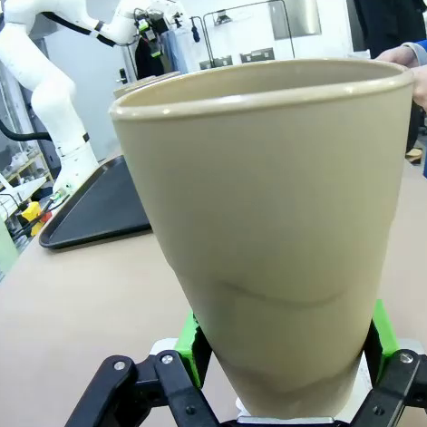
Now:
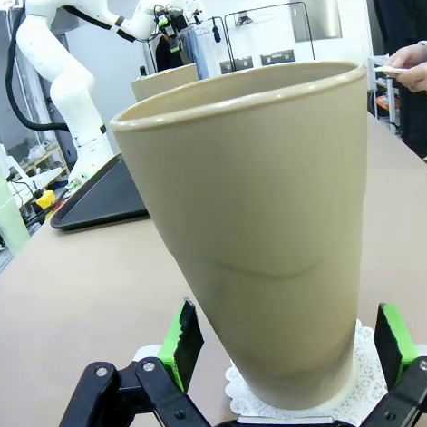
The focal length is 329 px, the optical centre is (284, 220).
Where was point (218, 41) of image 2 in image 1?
[197, 40]
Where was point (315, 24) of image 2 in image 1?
[294, 22]
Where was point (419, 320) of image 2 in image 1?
[417, 339]
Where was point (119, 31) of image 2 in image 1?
[99, 36]
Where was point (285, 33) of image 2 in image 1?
[264, 31]
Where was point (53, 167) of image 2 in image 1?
[36, 174]
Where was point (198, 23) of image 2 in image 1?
[178, 25]
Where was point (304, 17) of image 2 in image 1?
[283, 15]
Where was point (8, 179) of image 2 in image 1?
out of view
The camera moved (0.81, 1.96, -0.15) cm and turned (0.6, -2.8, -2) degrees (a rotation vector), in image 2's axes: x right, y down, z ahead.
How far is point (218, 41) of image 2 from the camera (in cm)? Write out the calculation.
In image 1: (197, 40)
Lens distortion: too large to triangulate
Estimated depth ≈ 349.2 cm
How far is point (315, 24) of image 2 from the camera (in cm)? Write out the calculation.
In image 1: (294, 22)
Lens distortion: too large to triangulate
Estimated depth ≈ 359.5 cm
